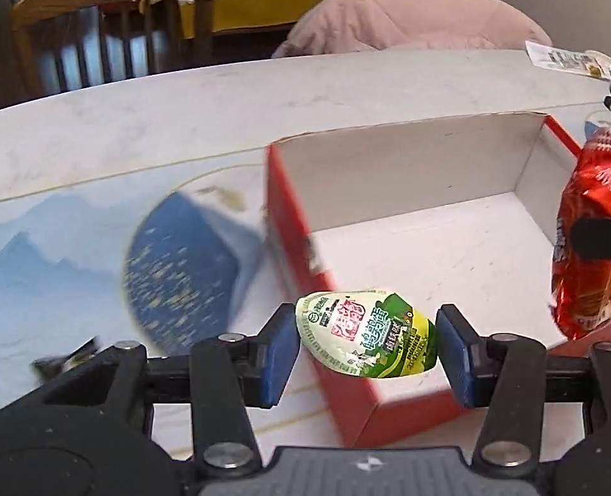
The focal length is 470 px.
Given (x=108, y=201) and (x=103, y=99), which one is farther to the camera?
(x=103, y=99)

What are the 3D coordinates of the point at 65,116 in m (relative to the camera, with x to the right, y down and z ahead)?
(-0.306, -0.154, 0.525)

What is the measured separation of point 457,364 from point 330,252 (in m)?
0.31

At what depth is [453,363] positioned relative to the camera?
11.8 centimetres

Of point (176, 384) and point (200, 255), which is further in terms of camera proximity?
point (200, 255)

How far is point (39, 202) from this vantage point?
1.428 ft

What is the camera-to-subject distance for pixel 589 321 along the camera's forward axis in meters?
0.20

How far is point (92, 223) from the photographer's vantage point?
1.389 ft

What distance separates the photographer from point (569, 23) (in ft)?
3.09

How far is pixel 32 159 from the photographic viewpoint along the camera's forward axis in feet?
1.55

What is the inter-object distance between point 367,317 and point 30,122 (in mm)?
546

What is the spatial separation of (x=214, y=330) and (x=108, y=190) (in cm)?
19.6

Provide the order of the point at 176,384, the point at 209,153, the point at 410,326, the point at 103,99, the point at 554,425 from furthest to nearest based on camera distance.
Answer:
1. the point at 103,99
2. the point at 209,153
3. the point at 554,425
4. the point at 410,326
5. the point at 176,384

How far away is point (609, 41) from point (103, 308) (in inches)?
43.74

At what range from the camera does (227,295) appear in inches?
15.26

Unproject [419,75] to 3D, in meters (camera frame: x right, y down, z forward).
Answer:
(0.161, -0.249, 0.639)

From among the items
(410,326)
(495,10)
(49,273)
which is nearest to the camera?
(410,326)

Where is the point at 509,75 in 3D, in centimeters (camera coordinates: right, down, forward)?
(32.2, -27.3, 67.1)

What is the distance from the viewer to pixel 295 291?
352 mm

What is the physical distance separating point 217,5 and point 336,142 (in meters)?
1.73

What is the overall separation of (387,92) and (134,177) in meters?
0.34

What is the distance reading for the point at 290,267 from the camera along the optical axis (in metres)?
0.35

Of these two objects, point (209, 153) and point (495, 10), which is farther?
point (495, 10)
